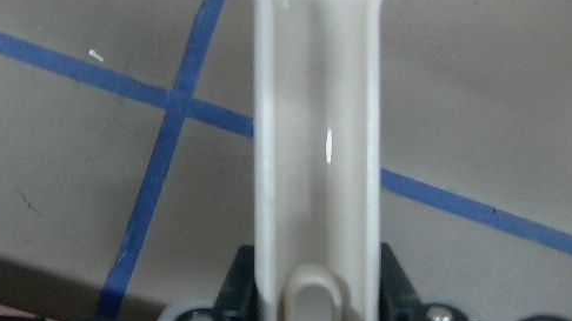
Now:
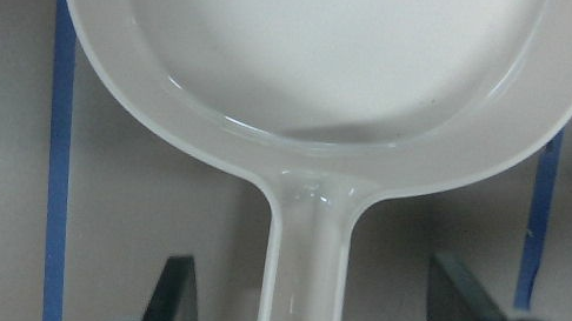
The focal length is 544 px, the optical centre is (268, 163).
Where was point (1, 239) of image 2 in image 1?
out of view
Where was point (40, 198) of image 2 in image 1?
out of view
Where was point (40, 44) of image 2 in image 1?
out of view
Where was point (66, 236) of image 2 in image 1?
out of view
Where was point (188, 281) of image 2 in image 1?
on the gripper
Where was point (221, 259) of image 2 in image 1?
out of view
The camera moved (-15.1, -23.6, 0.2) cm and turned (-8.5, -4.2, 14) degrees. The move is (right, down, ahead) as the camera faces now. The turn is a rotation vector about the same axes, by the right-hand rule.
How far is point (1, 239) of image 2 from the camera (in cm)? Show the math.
In image 1: out of view, so can't triangulate
Depth ≈ 27.1 cm
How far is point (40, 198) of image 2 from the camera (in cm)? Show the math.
In image 1: out of view, so can't triangulate
Depth ≈ 27.0 cm
